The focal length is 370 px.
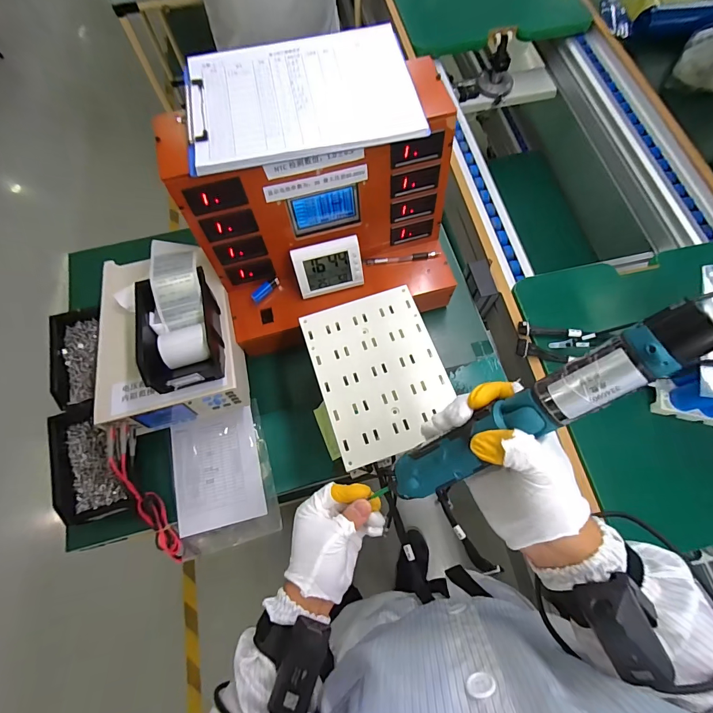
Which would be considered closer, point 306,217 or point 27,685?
point 306,217

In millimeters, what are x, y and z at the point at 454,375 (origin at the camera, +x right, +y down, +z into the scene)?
(181, 36, 691)

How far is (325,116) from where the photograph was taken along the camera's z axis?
1.630ft

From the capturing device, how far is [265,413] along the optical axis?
0.687 m

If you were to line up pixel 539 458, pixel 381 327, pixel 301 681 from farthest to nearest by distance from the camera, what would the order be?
pixel 381 327, pixel 301 681, pixel 539 458

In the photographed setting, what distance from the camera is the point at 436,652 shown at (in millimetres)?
304

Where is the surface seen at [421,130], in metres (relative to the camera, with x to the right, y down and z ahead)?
(0.083, -0.290, 0.480)

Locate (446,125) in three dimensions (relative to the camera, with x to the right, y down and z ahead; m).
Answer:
(0.123, -0.315, 0.512)

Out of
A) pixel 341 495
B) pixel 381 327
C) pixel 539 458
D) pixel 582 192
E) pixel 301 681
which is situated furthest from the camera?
pixel 582 192

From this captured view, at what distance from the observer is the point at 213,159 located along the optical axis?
46.9 centimetres

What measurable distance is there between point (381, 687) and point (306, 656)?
6.8 cm

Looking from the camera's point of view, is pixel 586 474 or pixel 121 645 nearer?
pixel 586 474

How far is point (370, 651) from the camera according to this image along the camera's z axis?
0.345 meters

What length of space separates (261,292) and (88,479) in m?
0.418

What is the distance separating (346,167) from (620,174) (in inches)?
30.65

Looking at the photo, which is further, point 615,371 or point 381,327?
point 381,327

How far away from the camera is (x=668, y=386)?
1.991 feet

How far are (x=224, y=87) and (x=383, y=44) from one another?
0.232 m

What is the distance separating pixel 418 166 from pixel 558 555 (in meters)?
0.514

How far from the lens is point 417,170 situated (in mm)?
562

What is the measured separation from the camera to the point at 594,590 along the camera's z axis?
0.246 metres

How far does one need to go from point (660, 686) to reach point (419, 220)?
609 millimetres

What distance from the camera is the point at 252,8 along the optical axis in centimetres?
99.9
